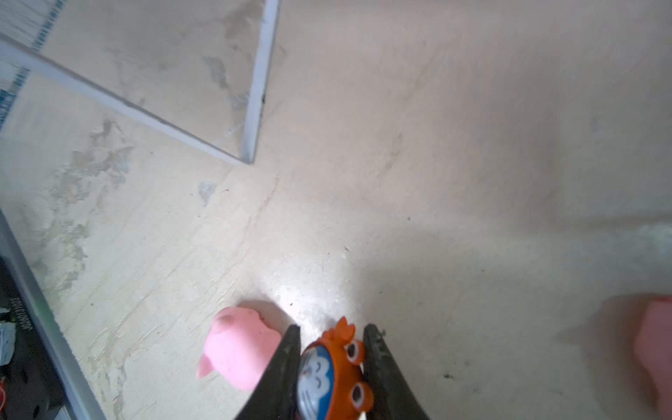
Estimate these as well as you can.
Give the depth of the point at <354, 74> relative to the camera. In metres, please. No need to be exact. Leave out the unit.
0.15
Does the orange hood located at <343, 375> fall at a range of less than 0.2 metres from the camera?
yes
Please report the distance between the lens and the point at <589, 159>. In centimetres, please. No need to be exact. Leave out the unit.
11
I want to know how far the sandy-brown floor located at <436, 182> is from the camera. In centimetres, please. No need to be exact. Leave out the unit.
12
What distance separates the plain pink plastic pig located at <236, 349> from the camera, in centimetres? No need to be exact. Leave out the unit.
12
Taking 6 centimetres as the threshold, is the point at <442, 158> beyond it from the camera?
yes
